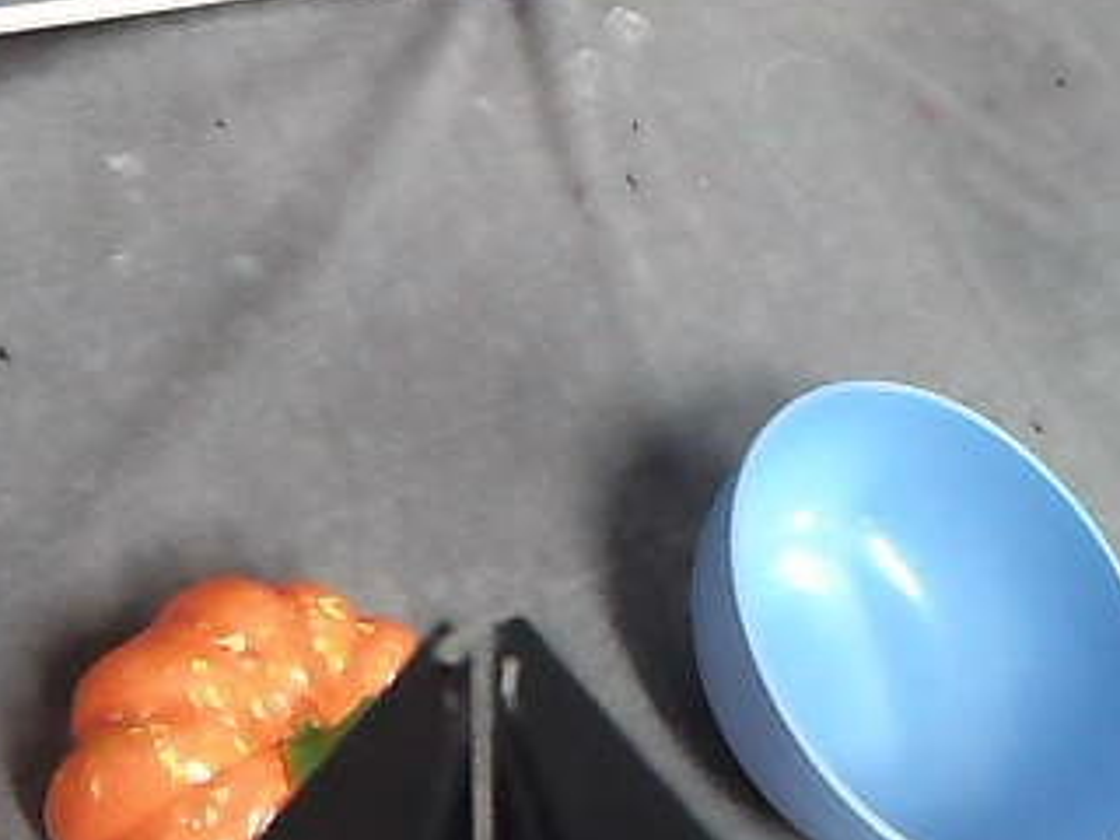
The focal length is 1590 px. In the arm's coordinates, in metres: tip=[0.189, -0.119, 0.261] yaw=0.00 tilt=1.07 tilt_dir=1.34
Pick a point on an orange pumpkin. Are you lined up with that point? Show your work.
Orange pumpkin: pixel (204, 715)
Spot straight below the gripper: below the image
Gap right in the image ≈ 0.020 m
Gap up in the image ≈ 0.079 m
Image right, in the arm's axes = (cos(yaw), sin(yaw)) = (cos(0.00), sin(0.00)) = (1.000, 0.000)
Image up, in the arm's axes = (-sin(yaw), cos(yaw)) = (0.000, 1.000)
Move = gap right * image right + gap up * image up = 0.020 * (1.000, 0.000) + 0.079 * (0.000, 1.000) = (0.020, 0.079) m
Goal = tip + move = (0.189, -0.119) + (0.020, 0.079) = (0.209, -0.040) m
Distance to move = sqrt(0.020^2 + 0.079^2) = 0.081 m
Lined up (within 0.02 m)? 0.081 >= 0.02, so no
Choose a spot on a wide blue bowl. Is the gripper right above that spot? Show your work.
Wide blue bowl: pixel (929, 663)
Spot straight below the gripper: below the image
Gap right in the image ≈ 0.241 m
Gap up in the image ≈ 0.150 m
Image right, in the arm's axes = (cos(yaw), sin(yaw)) = (cos(0.00), sin(0.00)) = (1.000, 0.000)
Image up, in the arm's axes = (-sin(yaw), cos(yaw)) = (0.000, 1.000)
Move = gap right * image right + gap up * image up = 0.241 * (1.000, 0.000) + 0.150 * (0.000, 1.000) = (0.241, 0.150) m
Goal = tip + move = (0.189, -0.119) + (0.241, 0.150) = (0.430, 0.031) m
Distance to move = sqrt(0.241^2 + 0.150^2) = 0.284 m
Lined up (within 0.02 m)? 0.284 >= 0.02, so no
